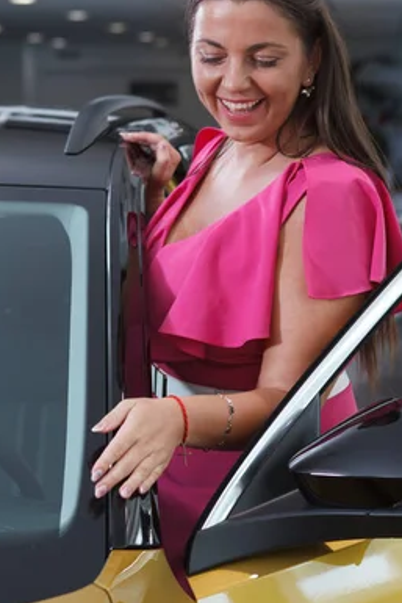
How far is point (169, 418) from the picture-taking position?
129 centimetres

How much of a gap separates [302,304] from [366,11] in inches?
586

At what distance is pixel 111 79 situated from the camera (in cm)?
2151

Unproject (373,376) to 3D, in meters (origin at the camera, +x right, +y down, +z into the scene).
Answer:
(0.24, 0.11, 1.73)

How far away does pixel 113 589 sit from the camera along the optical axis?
3.73ft

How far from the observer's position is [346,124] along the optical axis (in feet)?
5.39

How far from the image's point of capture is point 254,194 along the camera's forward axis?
160 centimetres

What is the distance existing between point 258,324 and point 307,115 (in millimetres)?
350

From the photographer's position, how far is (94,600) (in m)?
1.12

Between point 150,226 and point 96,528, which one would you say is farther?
point 150,226

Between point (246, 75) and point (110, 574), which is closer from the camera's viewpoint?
point (110, 574)

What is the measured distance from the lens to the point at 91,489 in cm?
124

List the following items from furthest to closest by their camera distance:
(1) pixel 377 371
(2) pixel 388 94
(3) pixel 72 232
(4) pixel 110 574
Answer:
(2) pixel 388 94 → (1) pixel 377 371 → (3) pixel 72 232 → (4) pixel 110 574

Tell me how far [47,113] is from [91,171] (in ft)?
1.59

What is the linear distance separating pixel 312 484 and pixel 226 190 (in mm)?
611

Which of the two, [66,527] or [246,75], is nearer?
[66,527]

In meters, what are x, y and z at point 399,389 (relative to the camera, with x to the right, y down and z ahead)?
(1.01, 0.45, 6.20)

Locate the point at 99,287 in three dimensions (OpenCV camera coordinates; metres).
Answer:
(-0.11, -0.02, 1.38)

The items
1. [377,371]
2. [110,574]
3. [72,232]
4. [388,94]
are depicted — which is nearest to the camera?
[110,574]

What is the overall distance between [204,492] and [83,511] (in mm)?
335

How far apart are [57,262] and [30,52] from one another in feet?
66.5

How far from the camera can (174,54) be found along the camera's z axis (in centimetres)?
2106

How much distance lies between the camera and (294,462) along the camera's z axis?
1169mm
